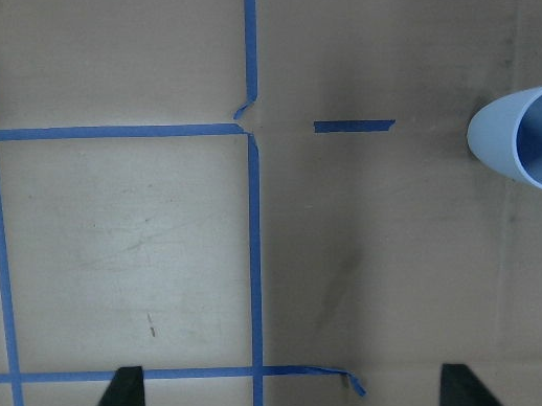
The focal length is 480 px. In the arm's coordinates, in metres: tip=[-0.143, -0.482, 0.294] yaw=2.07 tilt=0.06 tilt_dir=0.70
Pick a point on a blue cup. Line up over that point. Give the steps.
Blue cup: at (529, 136)
Where the gripper would land: (266, 205)
Offset right in the image ≈ 0.239 m
Offset up in the image ≈ 0.062 m
Image right, in the arm's axes = (cos(yaw), sin(yaw)) = (cos(2.07), sin(2.07)) = (-0.479, 0.878)
Image up, in the arm's axes = (-sin(yaw), cos(yaw)) = (-0.878, -0.479)
Move = offset right × image right + offset up × image up = 0.239 × (-0.479, 0.878) + 0.062 × (-0.878, -0.479) = (-0.169, 0.180) m
New position = tip + move = (-0.143, -0.482) + (-0.169, 0.180) = (-0.312, -0.302) m
Length of the move = √((-0.169)² + 0.180²) = 0.247 m
Lined up before moving (within 0.02 m)? 0.247 ≥ 0.02, so no
